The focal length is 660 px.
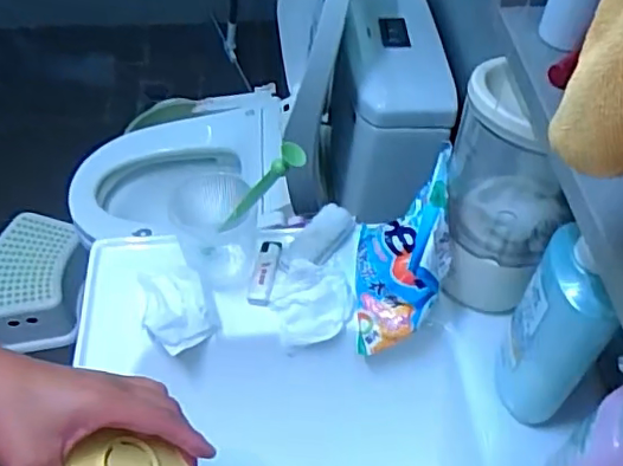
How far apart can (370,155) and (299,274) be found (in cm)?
40.7

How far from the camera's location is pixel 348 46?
41.75 inches

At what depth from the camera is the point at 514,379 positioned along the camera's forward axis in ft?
2.049

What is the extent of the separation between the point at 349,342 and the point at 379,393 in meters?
0.060

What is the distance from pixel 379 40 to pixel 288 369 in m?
0.629

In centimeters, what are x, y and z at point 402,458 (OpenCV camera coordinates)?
(9.1, 22.6, 66.4)

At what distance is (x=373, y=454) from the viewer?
0.667 m

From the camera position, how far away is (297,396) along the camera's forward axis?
0.678 meters

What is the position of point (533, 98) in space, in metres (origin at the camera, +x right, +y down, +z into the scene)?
(0.151, -0.091, 0.449)

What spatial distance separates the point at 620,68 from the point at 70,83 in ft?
7.104

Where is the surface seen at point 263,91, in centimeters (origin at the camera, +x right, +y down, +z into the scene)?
(-10.4, -30.7, 143.8)

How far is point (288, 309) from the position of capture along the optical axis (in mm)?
671

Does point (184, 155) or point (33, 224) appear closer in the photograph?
point (184, 155)

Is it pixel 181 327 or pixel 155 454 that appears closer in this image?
pixel 155 454

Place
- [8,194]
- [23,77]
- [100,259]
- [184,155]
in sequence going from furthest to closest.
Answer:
[23,77], [8,194], [184,155], [100,259]

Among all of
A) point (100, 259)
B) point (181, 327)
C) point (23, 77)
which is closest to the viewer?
point (181, 327)

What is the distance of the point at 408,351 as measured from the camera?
669 mm

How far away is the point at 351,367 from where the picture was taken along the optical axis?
674mm

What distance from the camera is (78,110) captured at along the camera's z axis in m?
2.067

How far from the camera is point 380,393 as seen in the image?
0.672 m

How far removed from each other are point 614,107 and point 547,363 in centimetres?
40.5

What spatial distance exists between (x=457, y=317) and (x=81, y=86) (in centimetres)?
177.9

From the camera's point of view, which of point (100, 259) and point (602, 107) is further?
point (100, 259)
